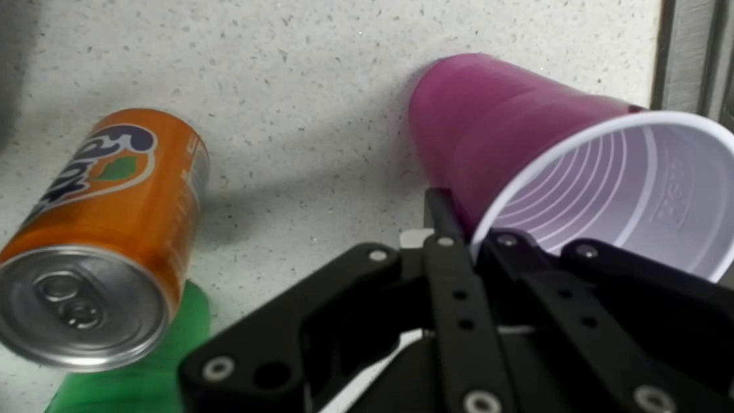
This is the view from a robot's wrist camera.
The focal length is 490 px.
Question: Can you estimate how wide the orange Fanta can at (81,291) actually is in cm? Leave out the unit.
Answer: 5.8

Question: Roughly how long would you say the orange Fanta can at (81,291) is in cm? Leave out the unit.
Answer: 10.9

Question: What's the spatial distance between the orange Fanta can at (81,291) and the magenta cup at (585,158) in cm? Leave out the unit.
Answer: 18.7

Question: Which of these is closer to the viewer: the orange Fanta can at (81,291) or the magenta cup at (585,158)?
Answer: orange Fanta can

